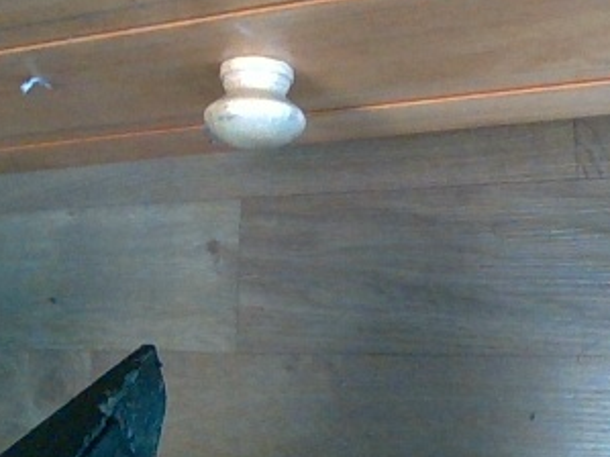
What is the distance between the camera and the round pale knob at pixel x=253, y=100? ~198 mm.
pixel x=43, y=143 further than 200 mm from cam Yes.
Which is more close to camera, pixel x=133, y=41 or pixel x=5, y=274? Pixel x=133, y=41.
pixel x=421, y=278 vs pixel x=184, y=56, which is further away Pixel x=421, y=278.
From where the camera stands, is pixel x=21, y=72 or pixel x=52, y=323 closer? Pixel x=21, y=72.
